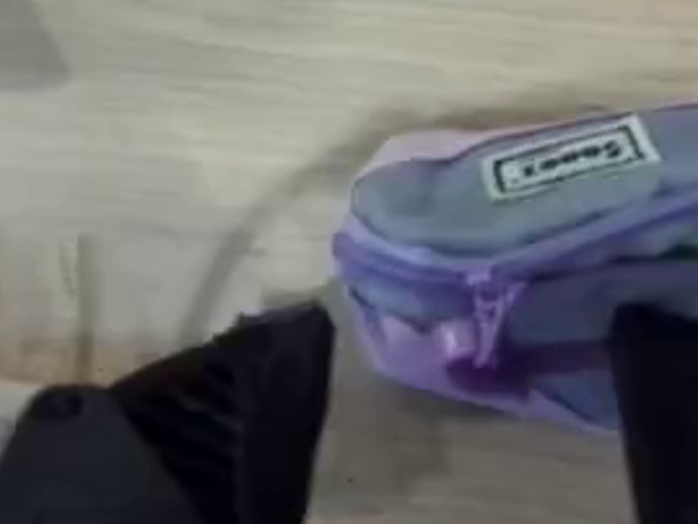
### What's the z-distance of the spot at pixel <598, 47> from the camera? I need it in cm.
26.9cm.

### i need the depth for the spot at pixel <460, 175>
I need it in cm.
22.7cm.

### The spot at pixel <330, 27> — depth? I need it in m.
0.280m.

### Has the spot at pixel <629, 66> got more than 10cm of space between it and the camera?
Yep.

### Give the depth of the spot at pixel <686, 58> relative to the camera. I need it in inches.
10.5in.

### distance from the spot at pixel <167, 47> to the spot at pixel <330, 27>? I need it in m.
0.048m.

